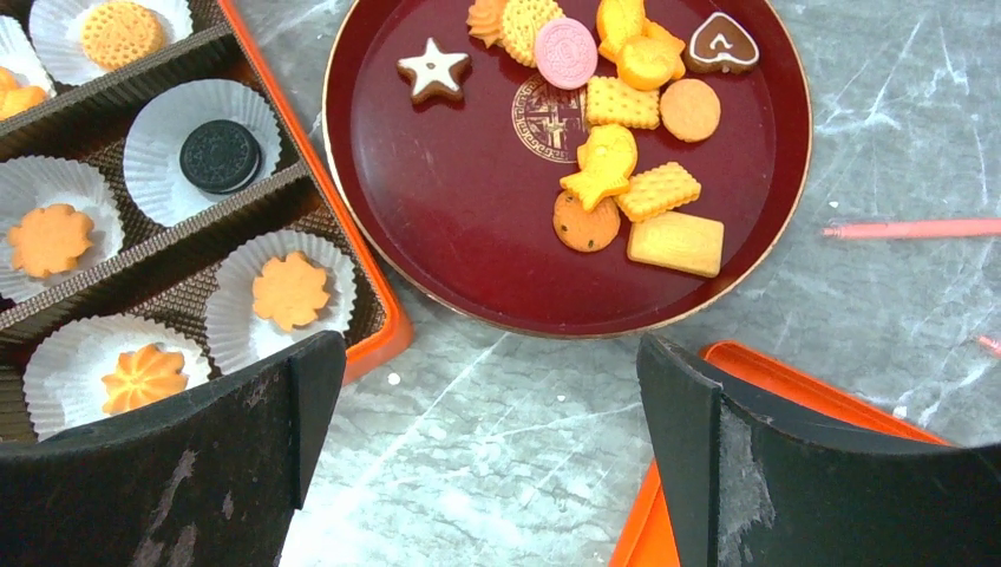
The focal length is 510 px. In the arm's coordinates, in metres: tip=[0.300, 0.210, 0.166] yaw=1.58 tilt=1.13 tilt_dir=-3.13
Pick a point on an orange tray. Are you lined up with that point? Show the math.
Orange tray: at (387, 343)
Spot straight below the gripper: (500, 381)
Gap right in the picture: about -0.056 m
Gap up in the picture: about 0.016 m
Picture right, in the arm's axes = (cos(yaw), sin(yaw)) = (cos(1.58), sin(1.58)) = (-0.009, 1.000)
Picture up, in the arm's axes = (-sin(yaw), cos(yaw)) = (-1.000, -0.009)
Move = gap right * picture right + gap up * picture up = -0.056 * (-0.009, 1.000) + 0.016 * (-1.000, -0.009) = (-0.015, -0.056) m
Target = tip + move = (0.300, 0.210) + (-0.015, -0.056) = (0.285, 0.154) m
Distance to move = sqrt((-0.015)^2 + (-0.056)^2) = 0.058 m
Lined up (within 0.02 m)? 0.058 >= 0.02, so no
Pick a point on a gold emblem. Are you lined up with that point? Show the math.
Gold emblem: at (547, 106)
Spot straight below the gripper: (500, 381)
Gap right in the picture: about 0.030 m
Gap up in the picture: about 0.177 m
Picture right, in the arm's axes = (cos(yaw), sin(yaw)) = (cos(1.58), sin(1.58)) = (-0.009, 1.000)
Picture up, in the arm's axes = (-sin(yaw), cos(yaw)) = (-1.000, -0.009)
Move = gap right * picture right + gap up * picture up = 0.030 * (-0.009, 1.000) + 0.177 * (-1.000, -0.009) = (-0.177, 0.028) m
Target = tip + move = (0.300, 0.210) + (-0.177, 0.028) = (0.123, 0.238) m
Distance to move = sqrt((-0.177)^2 + 0.028^2) = 0.179 m
Lined up (within 0.02 m)? 0.179 >= 0.02, so no
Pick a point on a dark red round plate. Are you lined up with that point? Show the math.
Dark red round plate: at (446, 168)
Spot straight below the gripper: (500, 381)
Gap right in the picture: about -0.035 m
Gap up in the picture: about 0.132 m
Picture right, in the arm's axes = (cos(yaw), sin(yaw)) = (cos(1.58), sin(1.58)) = (-0.009, 1.000)
Picture up, in the arm's axes = (-sin(yaw), cos(yaw)) = (-1.000, -0.009)
Move = gap right * picture right + gap up * picture up = -0.035 * (-0.009, 1.000) + 0.132 * (-1.000, -0.009) = (-0.132, -0.036) m
Target = tip + move = (0.300, 0.210) + (-0.132, -0.036) = (0.168, 0.174) m
Distance to move = sqrt((-0.132)^2 + (-0.036)^2) = 0.137 m
Lined up (within 0.02 m)? 0.137 >= 0.02, so no
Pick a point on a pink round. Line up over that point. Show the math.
Pink round: at (564, 41)
Spot straight below the gripper: (500, 381)
Gap right in the picture: about 0.040 m
Gap up in the picture: about 0.213 m
Picture right, in the arm's axes = (cos(yaw), sin(yaw)) = (cos(1.58), sin(1.58)) = (-0.009, 1.000)
Picture up, in the arm's axes = (-sin(yaw), cos(yaw)) = (-1.000, -0.009)
Move = gap right * picture right + gap up * picture up = 0.040 * (-0.009, 1.000) + 0.213 * (-1.000, -0.009) = (-0.213, 0.038) m
Target = tip + move = (0.300, 0.210) + (-0.213, 0.038) = (0.087, 0.248) m
Distance to move = sqrt((-0.213)^2 + 0.038^2) = 0.216 m
Lined up before moving (within 0.02 m)? 0.216 >= 0.02, so no
